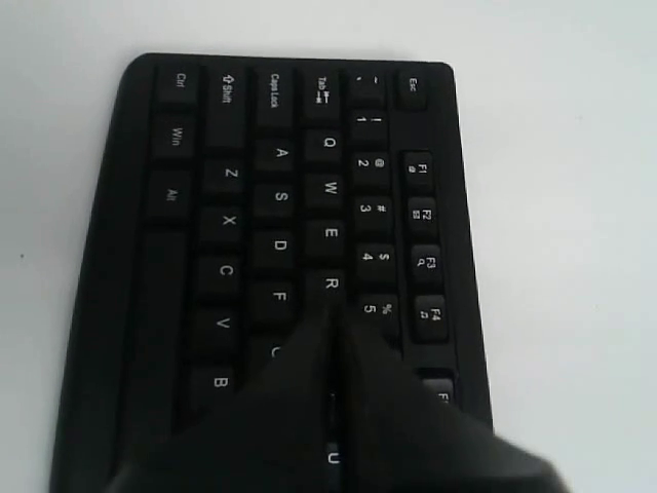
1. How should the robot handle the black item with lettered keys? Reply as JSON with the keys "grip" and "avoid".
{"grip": "hold it gently by its outer edge", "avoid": "pressing down on the keys"}
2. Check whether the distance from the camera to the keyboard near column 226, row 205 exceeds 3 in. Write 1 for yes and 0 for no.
1
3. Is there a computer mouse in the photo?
No, there is no computer mouse in view.
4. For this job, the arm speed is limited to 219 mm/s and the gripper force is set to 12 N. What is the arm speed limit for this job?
219 mm/s
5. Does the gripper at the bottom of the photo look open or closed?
Closed, or nearly so
